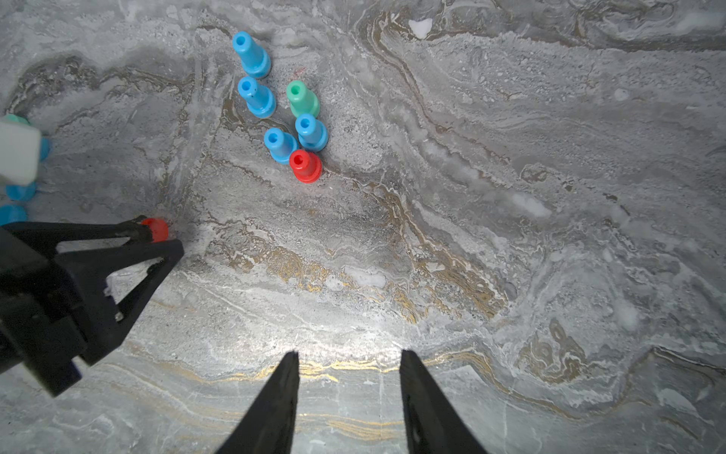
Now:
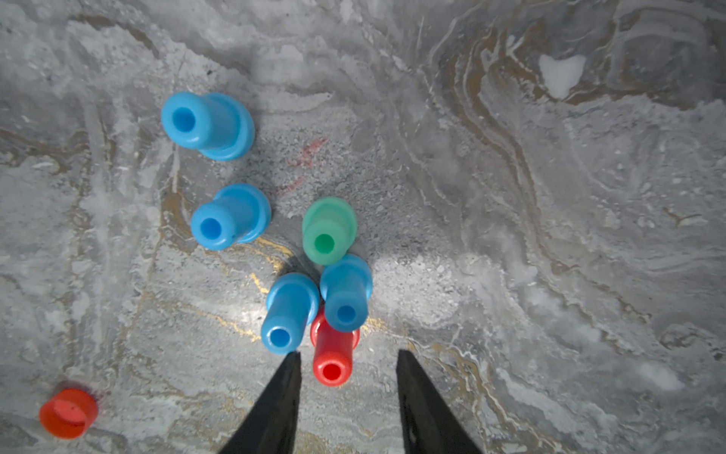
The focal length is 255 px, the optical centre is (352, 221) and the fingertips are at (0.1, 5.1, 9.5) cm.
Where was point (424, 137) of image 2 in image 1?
[354, 63]
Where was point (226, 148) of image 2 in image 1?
[256, 66]
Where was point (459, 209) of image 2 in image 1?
[376, 98]
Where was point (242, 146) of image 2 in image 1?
[263, 66]
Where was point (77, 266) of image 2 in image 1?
[176, 141]
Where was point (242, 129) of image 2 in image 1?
[264, 58]
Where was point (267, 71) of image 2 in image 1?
[278, 40]
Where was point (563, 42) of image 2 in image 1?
[419, 14]
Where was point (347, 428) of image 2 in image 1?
[317, 248]
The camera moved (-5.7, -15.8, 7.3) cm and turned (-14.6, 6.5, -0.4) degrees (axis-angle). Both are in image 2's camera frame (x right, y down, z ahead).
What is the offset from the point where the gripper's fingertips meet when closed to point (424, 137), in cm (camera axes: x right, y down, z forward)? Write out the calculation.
Same point in image 1: (354, 63)
Lens distortion: small, but non-square pixels can throw off triangulation
Depth by eye ~ 12.4 cm
Right of the camera ~ 3.5 cm
Down from the camera ~ -3.8 cm
Offset = (right, down, depth) - fingertips = (3.5, -3.8, 12.4) - (0.1, 5.1, 9.5) = (3.4, -8.9, 2.9) cm
Between the fingers? no
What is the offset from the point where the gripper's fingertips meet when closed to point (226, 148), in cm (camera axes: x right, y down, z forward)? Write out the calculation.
Same point in image 1: (256, 66)
Lens distortion: small, but non-square pixels can throw off triangulation
Depth by eye ~ 10.9 cm
Right of the camera ~ -5.4 cm
Down from the camera ~ -2.9 cm
Offset = (right, down, depth) - fingertips = (-5.4, -2.9, 10.9) - (0.1, 5.1, 9.5) = (-5.5, -8.0, 1.4) cm
Between the fingers? no
